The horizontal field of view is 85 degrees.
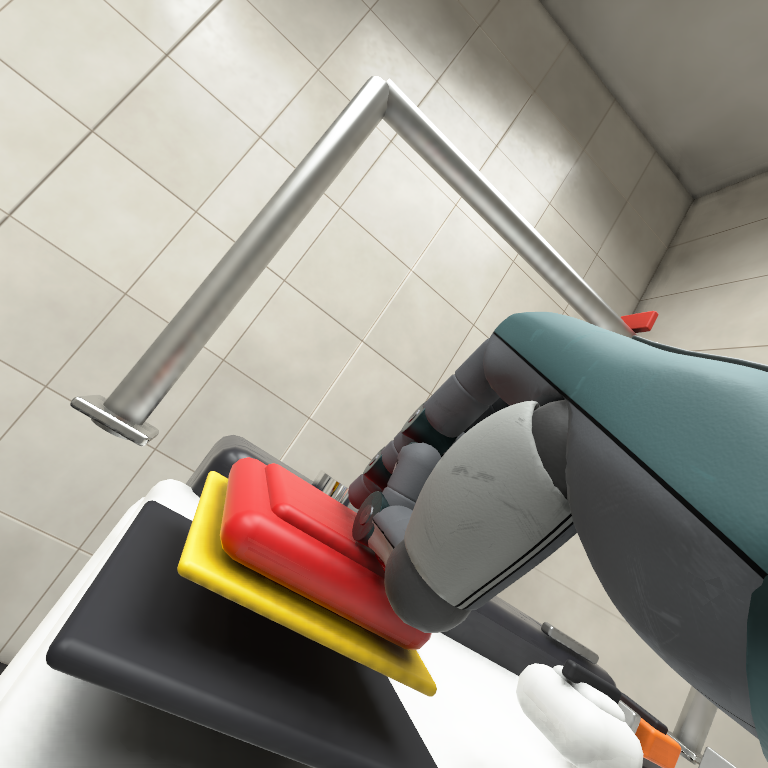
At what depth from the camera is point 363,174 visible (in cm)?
134.8

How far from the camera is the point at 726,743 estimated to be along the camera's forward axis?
2.686 feet

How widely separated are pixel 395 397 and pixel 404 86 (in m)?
1.044

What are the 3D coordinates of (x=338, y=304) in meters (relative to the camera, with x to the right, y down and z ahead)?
(-0.144, -0.251, 1.318)

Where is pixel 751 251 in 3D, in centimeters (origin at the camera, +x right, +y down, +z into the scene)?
(130.6, -47.1, 148.2)

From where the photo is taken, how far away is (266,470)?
0.528 ft

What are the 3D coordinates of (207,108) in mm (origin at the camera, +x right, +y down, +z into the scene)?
(-500, -781, 1182)

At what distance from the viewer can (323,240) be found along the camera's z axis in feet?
4.268

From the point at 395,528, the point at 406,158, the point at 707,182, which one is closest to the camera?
the point at 395,528

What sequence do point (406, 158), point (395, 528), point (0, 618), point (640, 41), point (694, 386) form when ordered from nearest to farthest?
1. point (694, 386)
2. point (395, 528)
3. point (0, 618)
4. point (406, 158)
5. point (640, 41)

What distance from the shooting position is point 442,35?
1451 mm

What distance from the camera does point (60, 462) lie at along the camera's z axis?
1.059m

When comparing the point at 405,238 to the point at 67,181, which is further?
the point at 405,238

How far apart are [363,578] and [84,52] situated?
152.9cm

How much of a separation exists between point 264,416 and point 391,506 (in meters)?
1.166

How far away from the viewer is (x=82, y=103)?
107.6 centimetres

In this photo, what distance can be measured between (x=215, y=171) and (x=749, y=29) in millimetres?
1758

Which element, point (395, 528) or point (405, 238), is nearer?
point (395, 528)

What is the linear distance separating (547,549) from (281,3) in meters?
1.697

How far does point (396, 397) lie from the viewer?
1.388 m

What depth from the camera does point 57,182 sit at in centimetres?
105.7

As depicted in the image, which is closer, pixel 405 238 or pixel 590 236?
pixel 405 238

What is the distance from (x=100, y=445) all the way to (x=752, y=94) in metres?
2.405
